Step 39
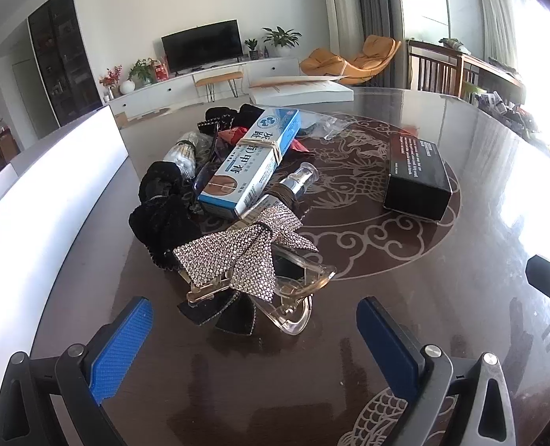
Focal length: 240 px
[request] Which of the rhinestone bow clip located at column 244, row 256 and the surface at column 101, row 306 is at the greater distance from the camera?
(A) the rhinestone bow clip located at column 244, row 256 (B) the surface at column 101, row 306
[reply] (B) the surface at column 101, row 306
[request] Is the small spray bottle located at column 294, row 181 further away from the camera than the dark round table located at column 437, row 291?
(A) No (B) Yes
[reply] (B) Yes
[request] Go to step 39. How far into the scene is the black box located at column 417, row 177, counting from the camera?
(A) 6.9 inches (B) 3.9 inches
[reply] (A) 6.9 inches
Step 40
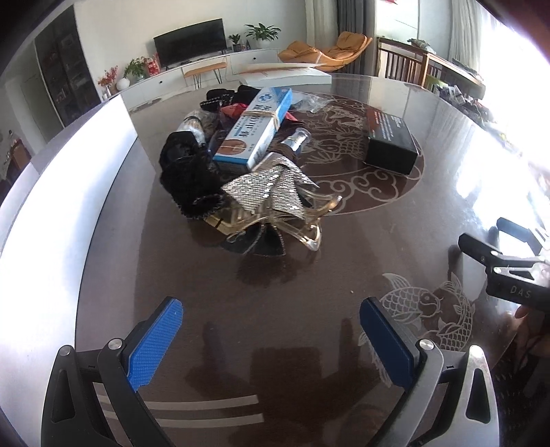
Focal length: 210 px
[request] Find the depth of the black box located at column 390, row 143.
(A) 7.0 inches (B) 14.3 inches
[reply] (A) 7.0 inches
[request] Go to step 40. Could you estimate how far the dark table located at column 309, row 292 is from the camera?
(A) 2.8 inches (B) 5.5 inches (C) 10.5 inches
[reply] (B) 5.5 inches
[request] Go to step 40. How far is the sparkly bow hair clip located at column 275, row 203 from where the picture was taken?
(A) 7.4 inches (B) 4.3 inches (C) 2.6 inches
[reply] (B) 4.3 inches
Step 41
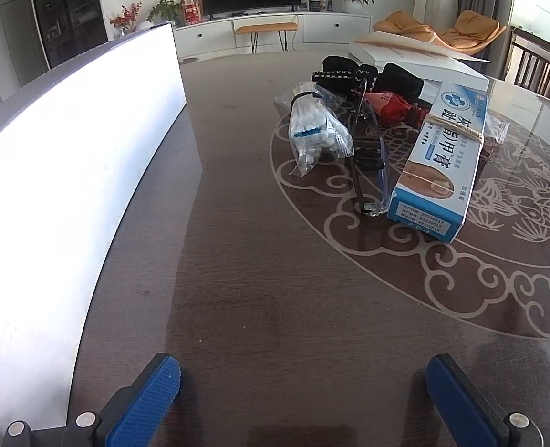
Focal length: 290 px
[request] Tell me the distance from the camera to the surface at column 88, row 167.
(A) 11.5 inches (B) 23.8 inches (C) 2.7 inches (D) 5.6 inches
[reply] (D) 5.6 inches
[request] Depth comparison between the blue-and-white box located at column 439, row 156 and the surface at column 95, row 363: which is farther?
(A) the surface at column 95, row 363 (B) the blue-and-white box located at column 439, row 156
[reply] (B) the blue-and-white box located at column 439, row 156
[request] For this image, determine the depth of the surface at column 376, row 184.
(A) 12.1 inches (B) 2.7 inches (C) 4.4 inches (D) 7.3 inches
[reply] (D) 7.3 inches
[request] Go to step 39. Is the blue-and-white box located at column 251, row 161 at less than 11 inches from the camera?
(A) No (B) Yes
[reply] (B) Yes
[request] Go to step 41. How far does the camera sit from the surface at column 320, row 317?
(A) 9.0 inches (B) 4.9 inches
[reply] (B) 4.9 inches
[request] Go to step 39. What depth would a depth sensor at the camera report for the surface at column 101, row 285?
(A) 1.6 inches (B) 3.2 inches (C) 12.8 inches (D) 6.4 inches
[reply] (D) 6.4 inches
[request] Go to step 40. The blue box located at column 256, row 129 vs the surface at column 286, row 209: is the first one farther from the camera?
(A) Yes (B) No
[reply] (A) Yes
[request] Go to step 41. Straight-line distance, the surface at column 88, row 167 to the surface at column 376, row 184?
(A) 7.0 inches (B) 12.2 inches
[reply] (A) 7.0 inches
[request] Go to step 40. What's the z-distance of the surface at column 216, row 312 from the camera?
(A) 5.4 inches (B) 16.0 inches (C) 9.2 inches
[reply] (A) 5.4 inches
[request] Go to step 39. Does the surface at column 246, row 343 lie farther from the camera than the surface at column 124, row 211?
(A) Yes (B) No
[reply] (B) No
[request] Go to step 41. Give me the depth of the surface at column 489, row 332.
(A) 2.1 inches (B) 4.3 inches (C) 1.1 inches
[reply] (B) 4.3 inches
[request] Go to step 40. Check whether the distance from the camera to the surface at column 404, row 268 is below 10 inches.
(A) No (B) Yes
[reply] (B) Yes
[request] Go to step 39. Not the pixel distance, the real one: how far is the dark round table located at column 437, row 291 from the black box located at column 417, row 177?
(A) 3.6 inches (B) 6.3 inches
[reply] (A) 3.6 inches
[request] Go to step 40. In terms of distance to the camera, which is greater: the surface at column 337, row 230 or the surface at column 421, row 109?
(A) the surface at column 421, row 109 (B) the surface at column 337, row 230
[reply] (A) the surface at column 421, row 109
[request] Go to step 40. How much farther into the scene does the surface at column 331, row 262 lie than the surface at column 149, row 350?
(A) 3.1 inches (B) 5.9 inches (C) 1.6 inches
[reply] (A) 3.1 inches
